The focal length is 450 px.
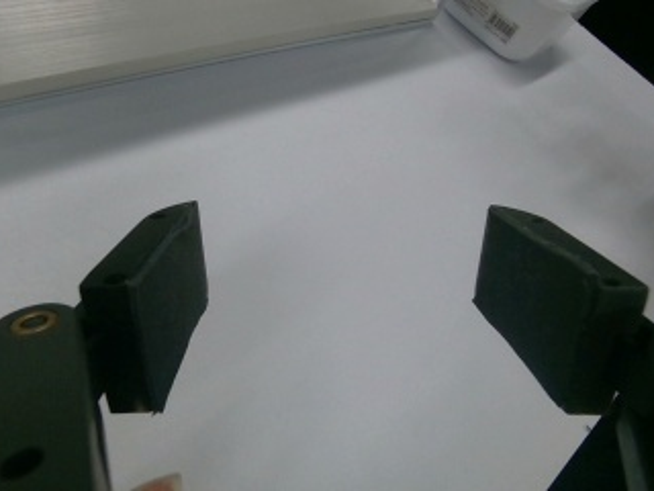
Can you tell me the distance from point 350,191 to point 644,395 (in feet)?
0.67

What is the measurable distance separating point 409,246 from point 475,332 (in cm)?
5.8

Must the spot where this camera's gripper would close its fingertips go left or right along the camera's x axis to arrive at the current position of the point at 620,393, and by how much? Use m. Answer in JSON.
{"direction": "right", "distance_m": 0.049}

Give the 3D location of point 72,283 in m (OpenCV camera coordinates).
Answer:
(-0.106, 0.016, 0.181)

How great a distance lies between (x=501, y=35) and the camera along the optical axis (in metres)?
0.39

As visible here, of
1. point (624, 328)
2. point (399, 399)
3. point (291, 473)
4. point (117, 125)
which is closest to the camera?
point (624, 328)

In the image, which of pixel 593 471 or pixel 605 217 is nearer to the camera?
pixel 593 471

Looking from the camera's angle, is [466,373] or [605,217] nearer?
[466,373]

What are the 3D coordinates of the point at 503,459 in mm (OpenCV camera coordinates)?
(82, 99, 207)

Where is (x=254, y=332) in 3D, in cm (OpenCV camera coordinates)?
(-3.3, 3.9, 19.7)

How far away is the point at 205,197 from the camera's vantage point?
226mm

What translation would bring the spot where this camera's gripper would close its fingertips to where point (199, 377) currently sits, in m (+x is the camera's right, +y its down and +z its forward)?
(-0.053, 0.058, 0.072)

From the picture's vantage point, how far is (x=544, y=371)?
8.9 cm

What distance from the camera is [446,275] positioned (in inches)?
9.99

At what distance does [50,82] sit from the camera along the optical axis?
21.8 centimetres

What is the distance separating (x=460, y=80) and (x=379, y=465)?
30.3cm

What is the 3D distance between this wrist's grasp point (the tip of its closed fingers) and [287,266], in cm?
11.6

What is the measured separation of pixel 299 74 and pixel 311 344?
0.19 meters

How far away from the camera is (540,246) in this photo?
8.9cm

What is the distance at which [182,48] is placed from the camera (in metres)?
0.26

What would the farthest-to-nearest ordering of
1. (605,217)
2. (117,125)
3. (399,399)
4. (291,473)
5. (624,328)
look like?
(605,217)
(117,125)
(399,399)
(291,473)
(624,328)

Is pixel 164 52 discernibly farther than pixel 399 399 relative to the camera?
Yes

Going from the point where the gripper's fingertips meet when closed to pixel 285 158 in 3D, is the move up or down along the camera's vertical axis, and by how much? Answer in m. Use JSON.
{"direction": "up", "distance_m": 0.046}

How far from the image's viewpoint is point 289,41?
0.999ft

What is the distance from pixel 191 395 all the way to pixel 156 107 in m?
0.16

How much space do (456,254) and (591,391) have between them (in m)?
0.19

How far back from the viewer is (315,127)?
28.0 cm
